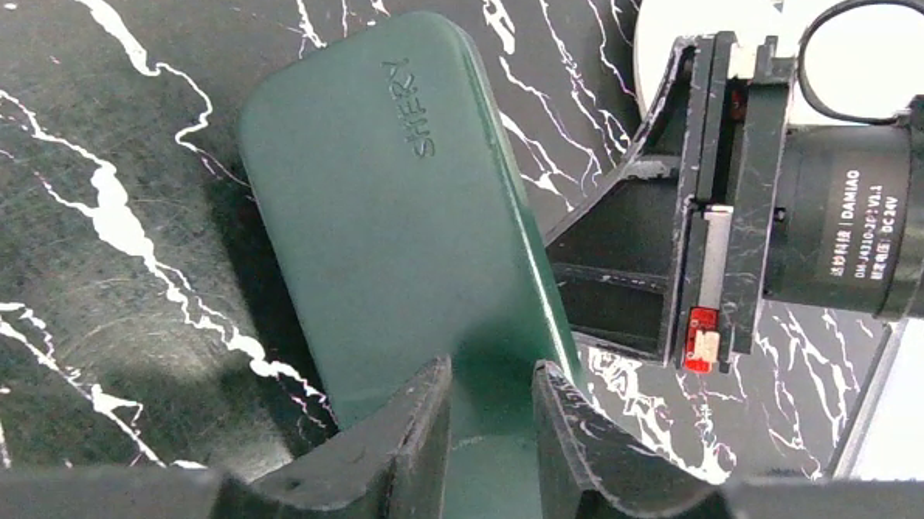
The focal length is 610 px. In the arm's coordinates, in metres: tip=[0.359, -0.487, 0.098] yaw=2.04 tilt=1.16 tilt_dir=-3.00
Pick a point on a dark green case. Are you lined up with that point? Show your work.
Dark green case: pixel (377, 154)
Where the gripper would land if lowered vertically: (353, 385)
Gap right in the picture ≈ -0.024 m (as if seen from straight overhead; perspective puts the point's pixel right of the landing spot)
Gap up in the picture ≈ 0.059 m
Picture right, in the arm's axes = (cos(yaw), sin(yaw)) = (cos(2.04), sin(2.04)) = (-0.452, 0.892)
Picture up, in the arm's axes = (-sin(yaw), cos(yaw)) = (-0.892, -0.452)
Move = gap right * picture right + gap up * picture up = -0.024 * (-0.452, 0.892) + 0.059 * (-0.892, -0.452) = (-0.042, -0.048) m
Goal = tip + move = (0.359, -0.487) + (-0.042, -0.048) = (0.317, -0.535) m
Distance to move = sqrt((-0.042)^2 + (-0.048)^2) = 0.064 m
Lined up (within 0.02 m)? 0.064 >= 0.02, so no
